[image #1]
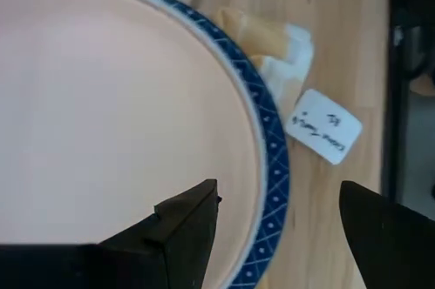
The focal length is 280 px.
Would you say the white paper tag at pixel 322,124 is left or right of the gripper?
right
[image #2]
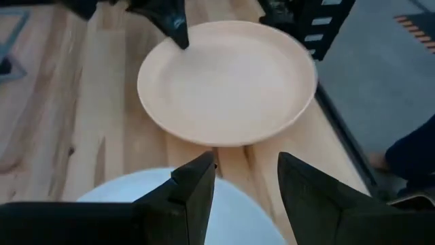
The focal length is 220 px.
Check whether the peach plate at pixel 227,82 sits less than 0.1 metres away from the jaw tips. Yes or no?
No.
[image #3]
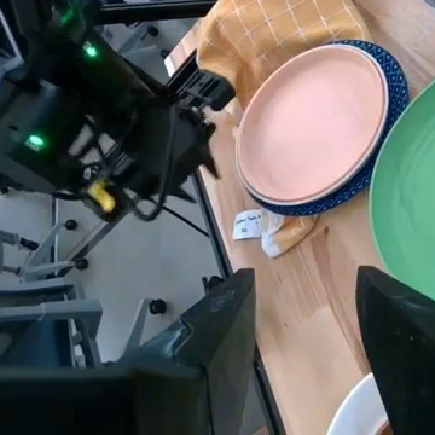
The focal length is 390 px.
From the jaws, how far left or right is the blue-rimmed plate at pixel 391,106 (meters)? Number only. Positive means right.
0.105
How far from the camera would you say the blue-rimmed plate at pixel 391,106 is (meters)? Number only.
0.383
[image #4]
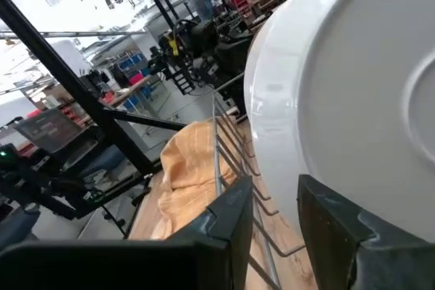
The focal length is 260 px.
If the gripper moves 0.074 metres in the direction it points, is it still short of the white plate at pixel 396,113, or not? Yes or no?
No.
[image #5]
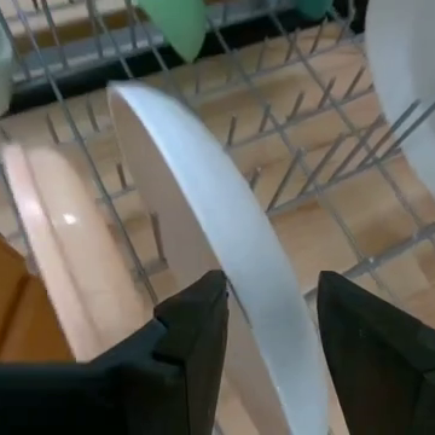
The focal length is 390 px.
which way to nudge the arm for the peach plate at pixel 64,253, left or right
left
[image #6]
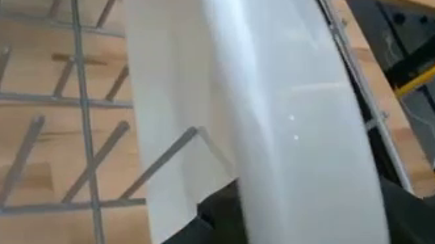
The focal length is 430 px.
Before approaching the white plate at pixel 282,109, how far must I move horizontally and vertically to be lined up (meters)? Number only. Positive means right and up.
[-0.007, 0.034]
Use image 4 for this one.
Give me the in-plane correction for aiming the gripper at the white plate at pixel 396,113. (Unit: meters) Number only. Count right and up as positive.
[0.063, 0.024]
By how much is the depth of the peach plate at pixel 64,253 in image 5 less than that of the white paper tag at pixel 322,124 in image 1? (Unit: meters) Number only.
0.074
